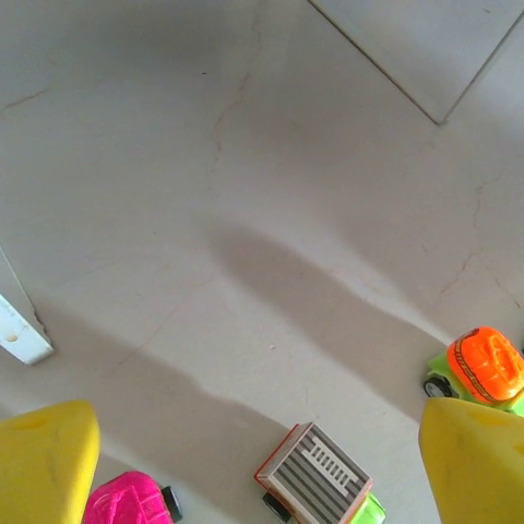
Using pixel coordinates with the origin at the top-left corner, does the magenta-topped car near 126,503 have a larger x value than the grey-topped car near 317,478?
No
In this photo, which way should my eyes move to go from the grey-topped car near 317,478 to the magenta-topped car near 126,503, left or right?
Left
